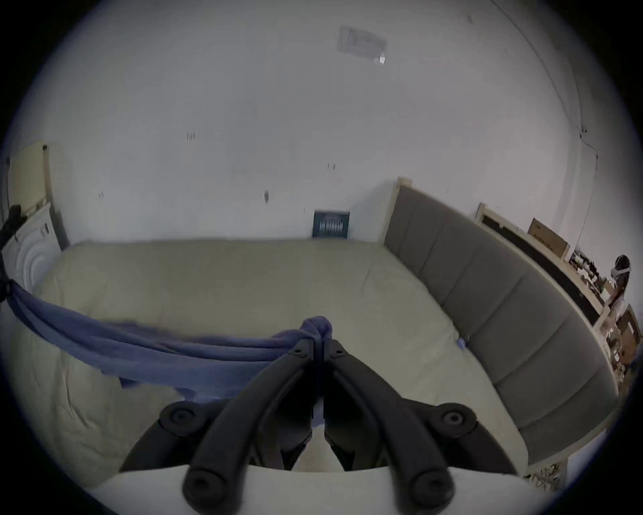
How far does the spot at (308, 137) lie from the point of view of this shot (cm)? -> Depth: 67 centimetres.
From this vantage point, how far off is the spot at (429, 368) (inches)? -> The depth is 13 inches.
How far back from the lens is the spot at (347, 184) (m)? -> 0.83 metres from the camera.
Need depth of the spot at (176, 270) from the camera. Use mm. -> The spot at (176, 270) sits about 492 millimetres away.
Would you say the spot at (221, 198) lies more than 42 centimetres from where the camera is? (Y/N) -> Y.
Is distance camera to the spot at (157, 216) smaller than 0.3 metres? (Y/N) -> N.
